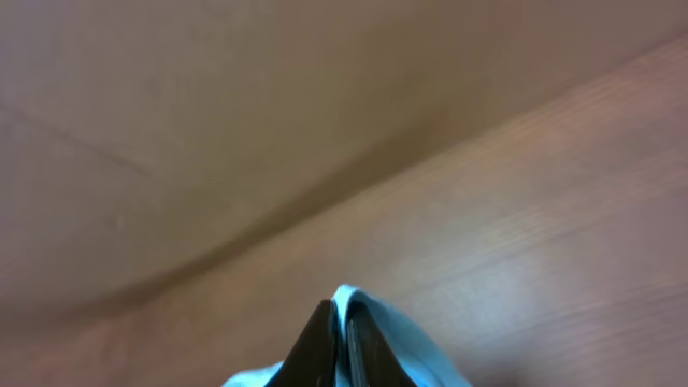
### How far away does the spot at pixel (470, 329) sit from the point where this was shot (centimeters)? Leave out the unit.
41.3

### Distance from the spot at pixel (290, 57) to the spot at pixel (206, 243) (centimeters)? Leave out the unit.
35.9

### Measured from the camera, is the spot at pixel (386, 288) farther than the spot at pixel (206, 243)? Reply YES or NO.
NO

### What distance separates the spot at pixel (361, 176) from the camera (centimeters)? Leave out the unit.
52.1

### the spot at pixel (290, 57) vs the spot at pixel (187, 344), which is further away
spot at pixel (187, 344)

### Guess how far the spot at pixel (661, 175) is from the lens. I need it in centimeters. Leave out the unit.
38.4

